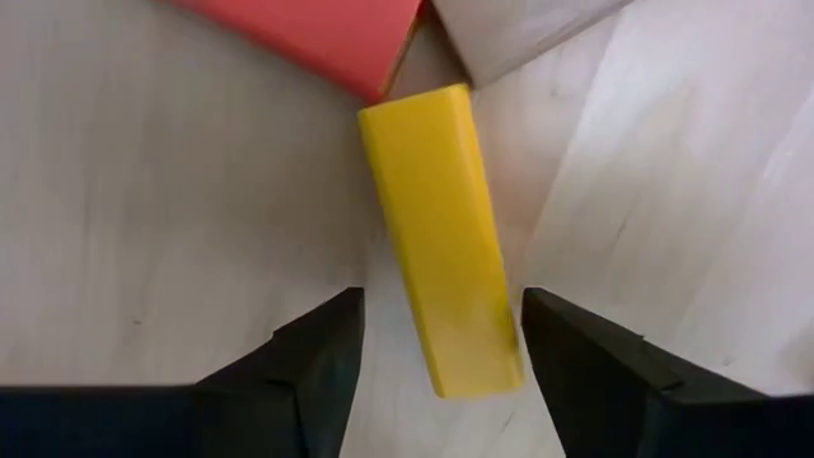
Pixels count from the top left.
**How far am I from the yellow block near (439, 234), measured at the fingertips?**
2.7 cm

